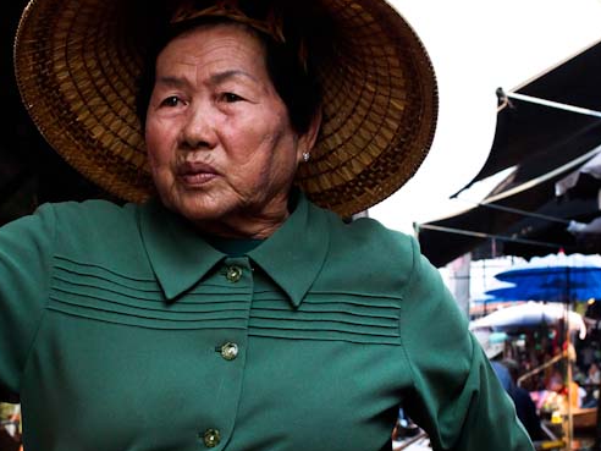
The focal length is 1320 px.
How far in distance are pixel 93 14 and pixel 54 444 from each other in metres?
0.83

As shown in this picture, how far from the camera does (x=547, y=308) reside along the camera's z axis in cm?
2689

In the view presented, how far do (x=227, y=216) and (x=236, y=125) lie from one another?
0.49 ft

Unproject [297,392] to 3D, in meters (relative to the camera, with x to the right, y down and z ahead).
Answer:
(0.00, 0.25, 1.95)

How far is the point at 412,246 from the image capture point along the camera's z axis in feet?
7.33

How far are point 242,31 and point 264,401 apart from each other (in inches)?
25.1

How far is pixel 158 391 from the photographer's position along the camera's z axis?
1.91 metres

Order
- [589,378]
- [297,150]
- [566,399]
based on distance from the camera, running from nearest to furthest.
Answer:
[297,150] → [566,399] → [589,378]

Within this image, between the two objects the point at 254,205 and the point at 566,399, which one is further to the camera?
the point at 566,399

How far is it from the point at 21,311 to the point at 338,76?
819 mm

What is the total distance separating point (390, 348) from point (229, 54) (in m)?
0.55

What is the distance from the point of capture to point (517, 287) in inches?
935

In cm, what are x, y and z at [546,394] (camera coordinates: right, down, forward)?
(410, 282, 2228)

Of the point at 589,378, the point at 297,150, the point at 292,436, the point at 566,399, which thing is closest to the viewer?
the point at 292,436

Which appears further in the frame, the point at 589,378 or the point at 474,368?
the point at 589,378

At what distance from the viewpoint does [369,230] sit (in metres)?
2.22

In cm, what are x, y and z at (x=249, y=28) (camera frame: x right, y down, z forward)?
(-8, -33, 220)

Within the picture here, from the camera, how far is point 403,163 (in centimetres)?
250

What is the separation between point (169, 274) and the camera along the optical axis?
204 cm

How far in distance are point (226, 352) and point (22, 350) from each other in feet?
1.05

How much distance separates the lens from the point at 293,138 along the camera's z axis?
2.29 m

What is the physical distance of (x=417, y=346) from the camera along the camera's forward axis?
2090mm
